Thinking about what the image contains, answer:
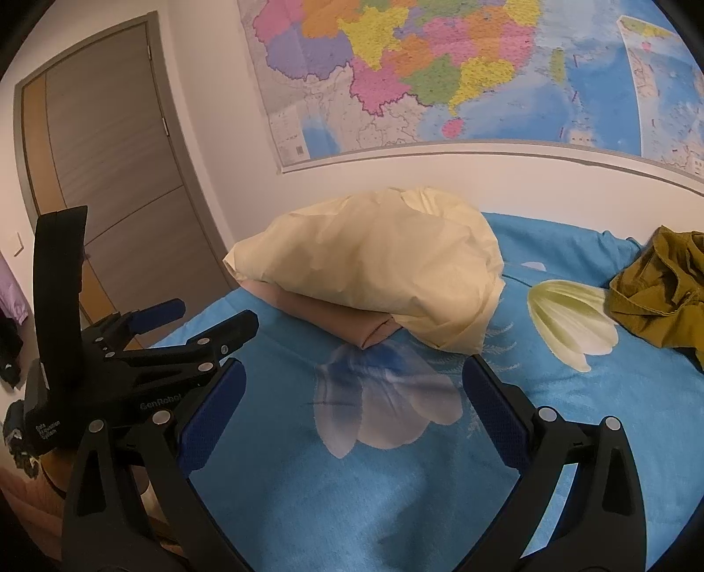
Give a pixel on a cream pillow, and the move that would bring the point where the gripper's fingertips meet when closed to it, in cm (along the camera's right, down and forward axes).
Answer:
(374, 269), offset (2.0, -4.9, 10.4)

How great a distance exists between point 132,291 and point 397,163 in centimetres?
122.0

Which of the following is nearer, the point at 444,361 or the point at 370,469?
the point at 370,469

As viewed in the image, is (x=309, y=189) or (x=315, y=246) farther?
(x=309, y=189)

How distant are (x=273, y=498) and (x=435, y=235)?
0.260 metres

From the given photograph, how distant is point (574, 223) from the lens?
0.220 meters

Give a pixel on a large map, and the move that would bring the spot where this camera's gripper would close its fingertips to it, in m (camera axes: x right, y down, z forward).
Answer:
[462,75], offset (0.126, -0.273, 0.089)

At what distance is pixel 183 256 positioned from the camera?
107.9cm

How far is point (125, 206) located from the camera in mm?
828

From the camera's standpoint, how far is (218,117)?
2.132 ft

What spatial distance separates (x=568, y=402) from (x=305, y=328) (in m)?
0.260

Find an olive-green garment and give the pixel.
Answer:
(660, 291)

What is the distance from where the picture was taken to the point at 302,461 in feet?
0.539

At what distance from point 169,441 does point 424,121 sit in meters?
0.374

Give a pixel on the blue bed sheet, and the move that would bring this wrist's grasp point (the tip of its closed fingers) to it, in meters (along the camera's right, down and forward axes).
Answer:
(396, 493), offset (0.028, 0.095, 0.001)

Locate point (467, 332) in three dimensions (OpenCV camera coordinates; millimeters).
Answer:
(89, 37, 190)

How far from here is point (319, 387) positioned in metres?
0.219

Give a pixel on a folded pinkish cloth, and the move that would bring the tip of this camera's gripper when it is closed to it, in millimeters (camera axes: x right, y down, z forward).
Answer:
(352, 326), offset (1, 3, 120)

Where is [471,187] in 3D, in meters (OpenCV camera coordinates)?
(0.151, -0.121, 0.297)

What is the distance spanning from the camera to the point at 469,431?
0.151 metres

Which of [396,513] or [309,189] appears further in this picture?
[309,189]

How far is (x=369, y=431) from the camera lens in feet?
0.575

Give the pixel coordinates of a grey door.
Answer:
[110, 176]
